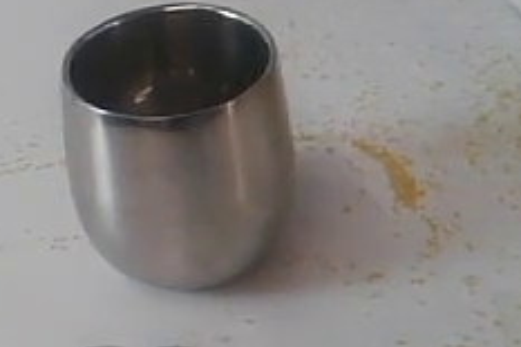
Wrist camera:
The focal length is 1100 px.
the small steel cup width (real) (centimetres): 6.8
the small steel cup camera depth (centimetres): 31.6
